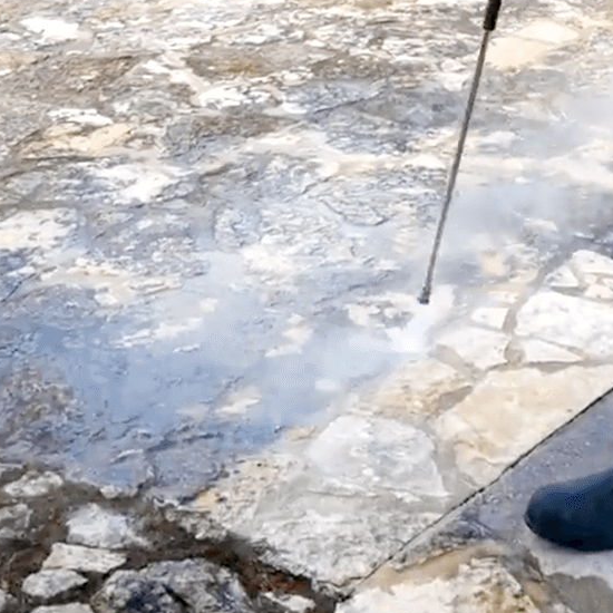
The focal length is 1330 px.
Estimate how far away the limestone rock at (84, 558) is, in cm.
212.5
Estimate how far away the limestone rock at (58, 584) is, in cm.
207.0
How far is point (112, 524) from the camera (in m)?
2.197
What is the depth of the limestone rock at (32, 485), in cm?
230.1
